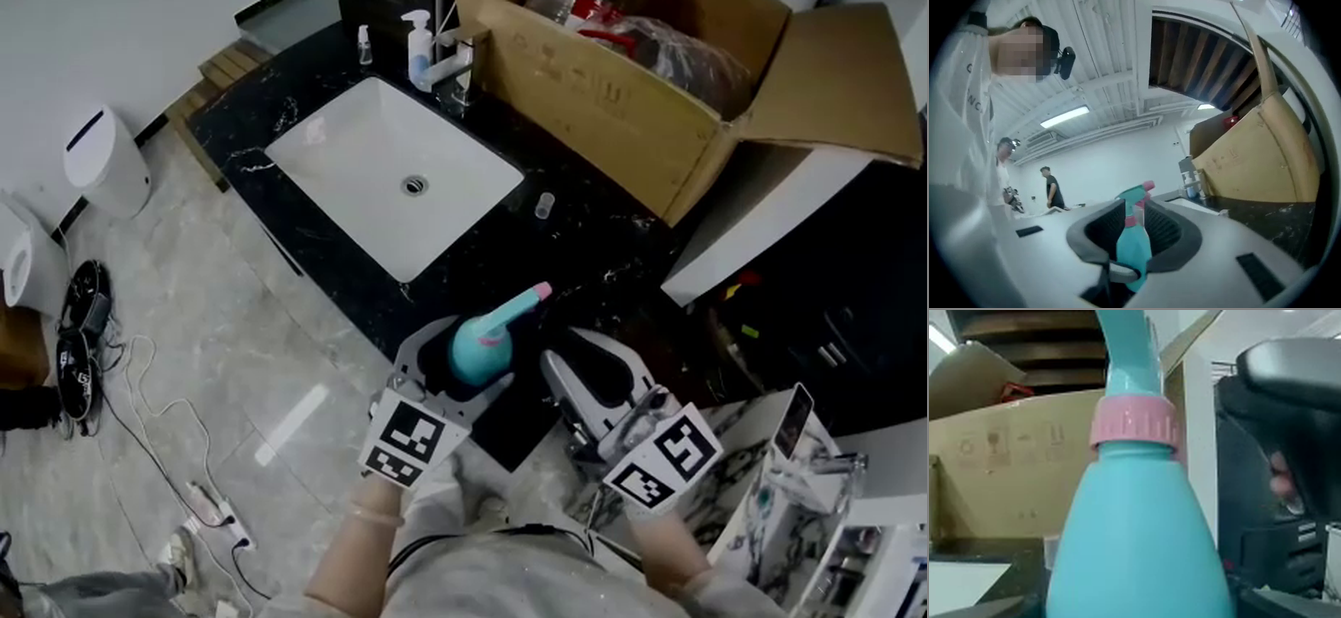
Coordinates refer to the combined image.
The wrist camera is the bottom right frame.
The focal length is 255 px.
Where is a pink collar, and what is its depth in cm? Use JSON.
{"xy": [1136, 426], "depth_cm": 7.5}
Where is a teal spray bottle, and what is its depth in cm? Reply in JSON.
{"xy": [1141, 605], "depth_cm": 6.1}
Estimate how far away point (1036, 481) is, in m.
0.453
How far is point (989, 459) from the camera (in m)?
0.439
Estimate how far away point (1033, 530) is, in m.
0.470
